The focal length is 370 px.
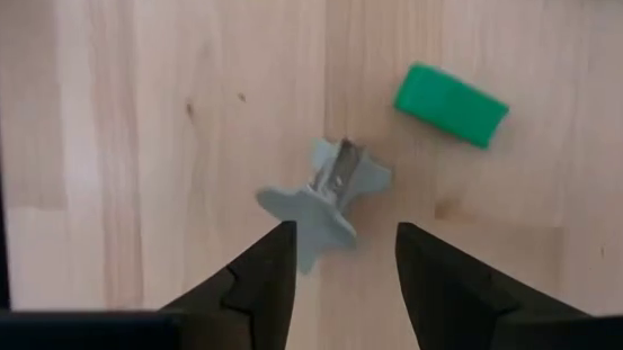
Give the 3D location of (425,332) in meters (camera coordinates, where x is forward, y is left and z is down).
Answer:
(0.084, -0.027, 0.037)

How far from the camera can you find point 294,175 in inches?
6.20

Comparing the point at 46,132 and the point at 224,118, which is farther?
the point at 46,132

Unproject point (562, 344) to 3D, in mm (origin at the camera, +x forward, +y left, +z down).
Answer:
(44, -31, 21)

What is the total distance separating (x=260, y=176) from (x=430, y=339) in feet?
0.331

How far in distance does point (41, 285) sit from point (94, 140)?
8.9 cm

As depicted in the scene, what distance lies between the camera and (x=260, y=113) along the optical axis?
159 millimetres

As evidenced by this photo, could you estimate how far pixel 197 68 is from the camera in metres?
0.164

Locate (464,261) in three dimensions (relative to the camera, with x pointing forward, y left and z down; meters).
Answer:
(0.077, -0.033, 0.019)

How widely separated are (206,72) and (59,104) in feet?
0.275

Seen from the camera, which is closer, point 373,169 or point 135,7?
point 373,169

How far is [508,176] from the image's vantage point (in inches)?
5.40

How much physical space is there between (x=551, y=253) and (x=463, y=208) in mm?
36

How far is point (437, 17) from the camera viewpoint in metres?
0.138

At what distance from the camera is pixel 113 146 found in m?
0.179

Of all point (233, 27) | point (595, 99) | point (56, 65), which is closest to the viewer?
point (595, 99)

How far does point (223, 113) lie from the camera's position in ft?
0.535

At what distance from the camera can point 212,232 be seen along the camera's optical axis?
17.0cm

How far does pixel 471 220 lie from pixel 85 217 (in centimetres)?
18.4

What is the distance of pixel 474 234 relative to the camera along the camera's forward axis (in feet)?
0.465

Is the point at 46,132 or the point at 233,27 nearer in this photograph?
the point at 233,27

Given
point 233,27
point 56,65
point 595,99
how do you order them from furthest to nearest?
point 56,65
point 233,27
point 595,99

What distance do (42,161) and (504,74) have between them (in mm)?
221
